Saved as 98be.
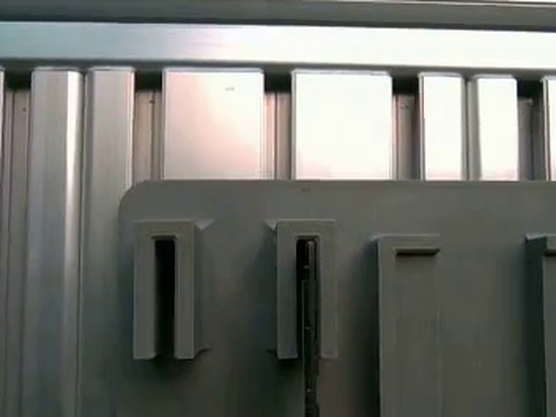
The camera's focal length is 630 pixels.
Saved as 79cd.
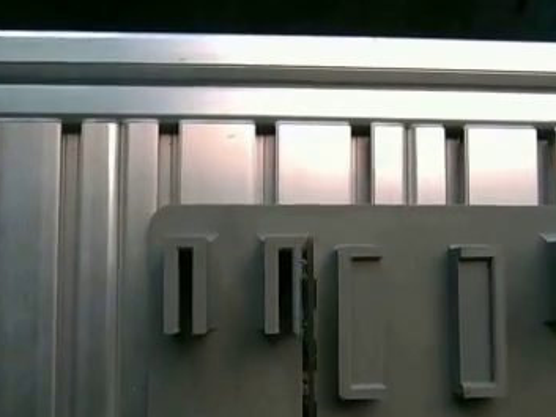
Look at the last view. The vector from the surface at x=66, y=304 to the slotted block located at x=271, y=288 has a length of 8.4 cm.
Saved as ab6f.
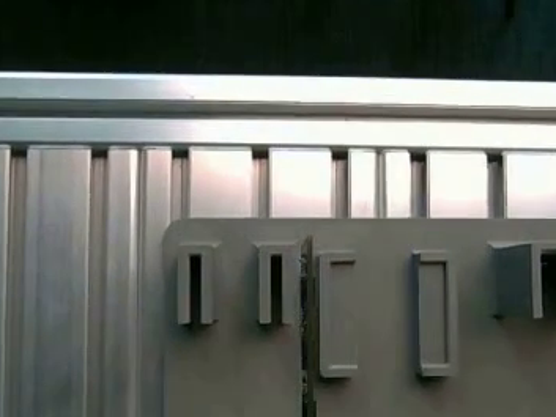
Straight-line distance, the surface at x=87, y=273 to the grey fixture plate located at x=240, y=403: 9.7 cm.
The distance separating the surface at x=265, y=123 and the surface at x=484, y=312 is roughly 14.2 cm.
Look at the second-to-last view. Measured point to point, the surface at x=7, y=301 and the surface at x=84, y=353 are 3.7 cm apart.
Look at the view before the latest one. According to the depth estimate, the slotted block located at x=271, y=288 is 22.5 cm from the camera.
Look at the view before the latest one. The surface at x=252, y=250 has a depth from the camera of 24.6 cm.
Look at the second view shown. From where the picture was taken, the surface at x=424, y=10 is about 112.9 cm away.
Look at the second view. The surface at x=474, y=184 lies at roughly 26.2 cm from the camera.
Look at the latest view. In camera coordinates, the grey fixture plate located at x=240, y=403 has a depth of 29.1 cm.
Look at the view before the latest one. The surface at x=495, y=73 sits 26.9 cm from the camera.
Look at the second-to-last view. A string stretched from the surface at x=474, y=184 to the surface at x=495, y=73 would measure 4.9 cm.
